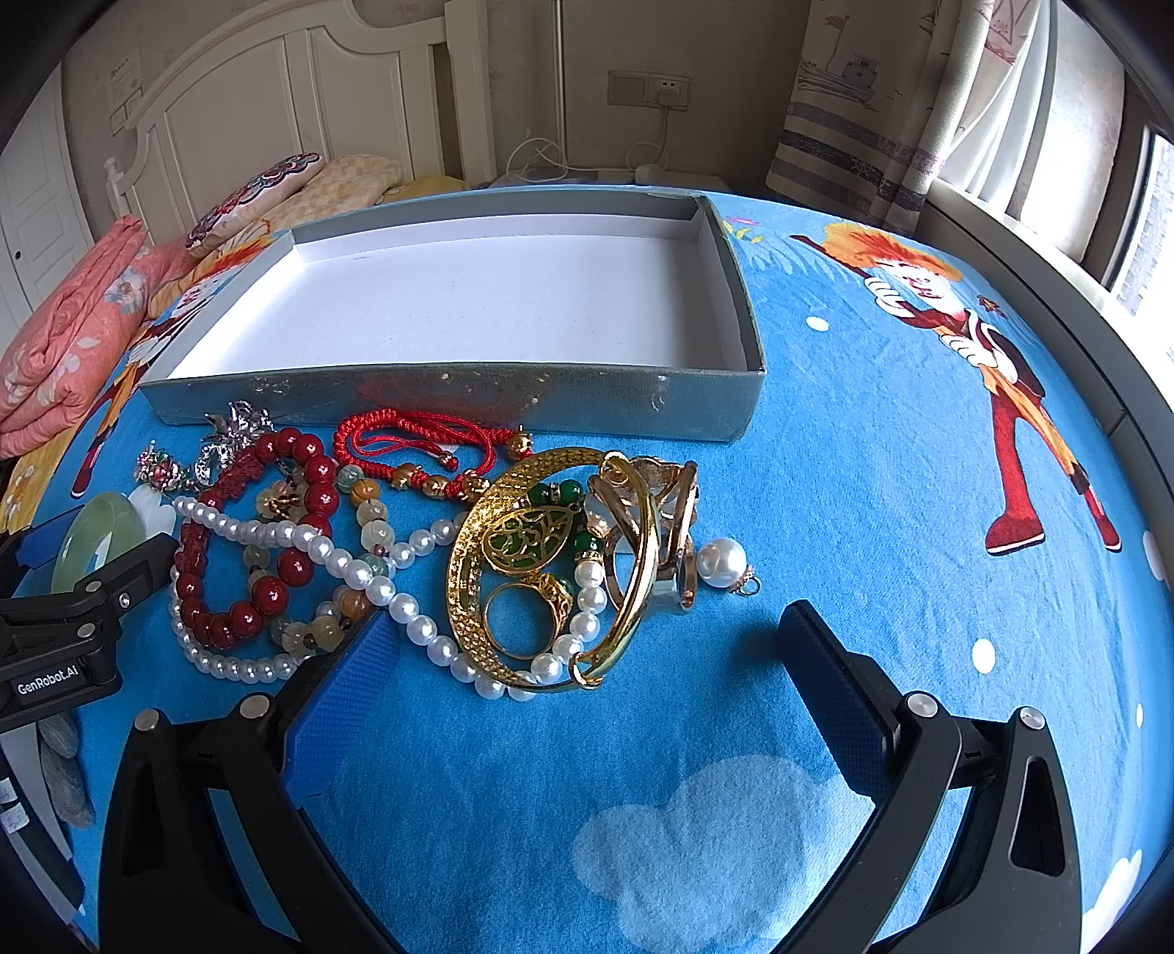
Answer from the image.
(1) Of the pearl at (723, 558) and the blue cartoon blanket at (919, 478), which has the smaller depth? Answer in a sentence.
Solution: It looks like the pearl is nearer.
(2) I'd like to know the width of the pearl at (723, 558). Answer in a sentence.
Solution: It's about 1.4 cm across.
